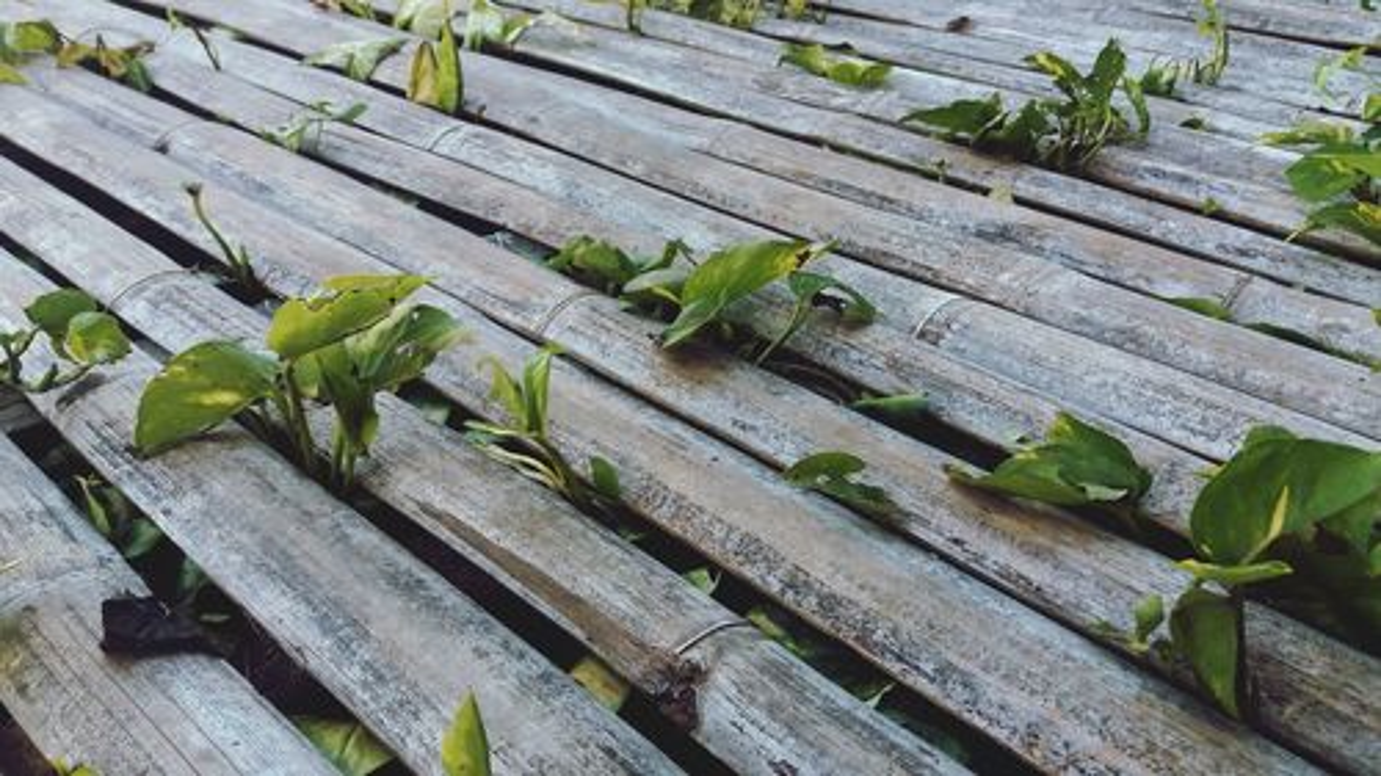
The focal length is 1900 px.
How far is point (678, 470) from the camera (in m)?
1.072
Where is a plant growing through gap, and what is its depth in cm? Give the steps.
Pixel: (305, 371)
Opposite edges: (136, 429), (454, 321)
Span in pixels = √((454 − 136)² + (429 − 321)²) = 336 px
Actual span ≈ 18.5 cm
Depth = focal length × actual span / span in pixels = 1900 × 18.5 / 336 = 104.6 cm
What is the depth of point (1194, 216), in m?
1.334
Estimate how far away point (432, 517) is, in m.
1.049
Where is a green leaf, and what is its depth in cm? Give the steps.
Pixel: (1067, 468)
Opposite edges: (948, 470), (1150, 473)
Span in pixels = √((1150 − 948)² + (473 − 470)²) = 202 px
Actual span ≈ 10.7 cm
Depth = focal length × actual span / span in pixels = 1900 × 10.7 / 202 = 100.6 cm
